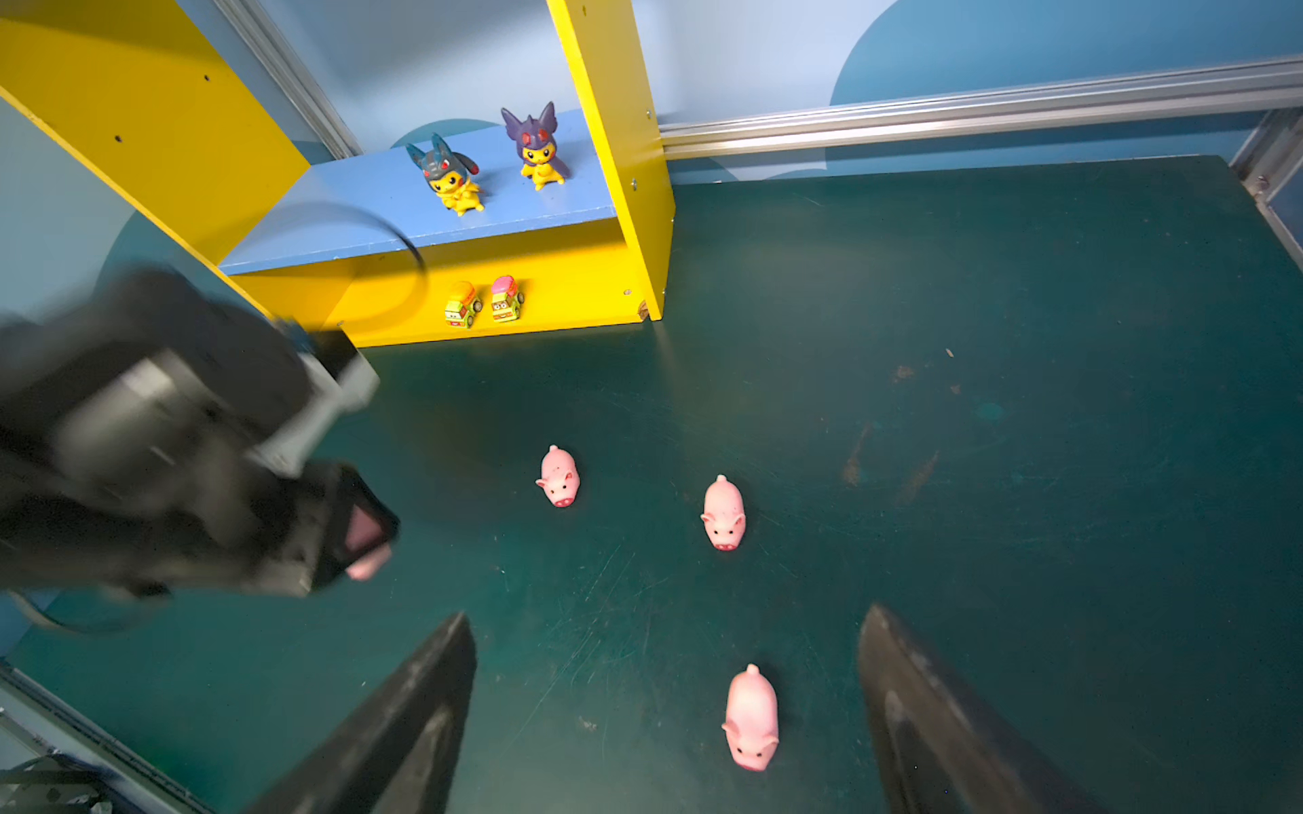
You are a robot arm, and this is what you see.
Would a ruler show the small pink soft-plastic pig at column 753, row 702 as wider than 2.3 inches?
No.
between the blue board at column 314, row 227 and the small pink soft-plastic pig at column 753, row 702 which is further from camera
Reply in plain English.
Of the blue board at column 314, row 227 and the small pink soft-plastic pig at column 753, row 702, the camera is farther from the blue board.
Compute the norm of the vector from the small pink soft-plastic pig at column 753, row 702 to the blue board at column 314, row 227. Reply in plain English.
A string stretched from the small pink soft-plastic pig at column 753, row 702 to the blue board at column 314, row 227 would measure 62.9 centimeters.
